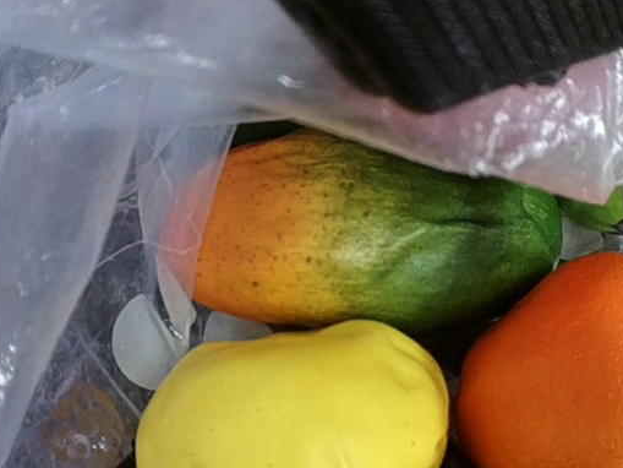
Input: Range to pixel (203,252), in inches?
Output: 4.1 in
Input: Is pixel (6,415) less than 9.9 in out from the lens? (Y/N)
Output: Y
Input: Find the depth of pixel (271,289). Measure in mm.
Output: 96 mm
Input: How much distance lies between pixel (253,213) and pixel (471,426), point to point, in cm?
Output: 6.8 cm
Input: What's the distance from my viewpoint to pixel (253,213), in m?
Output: 0.098 m
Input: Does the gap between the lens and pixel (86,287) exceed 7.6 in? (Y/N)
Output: N
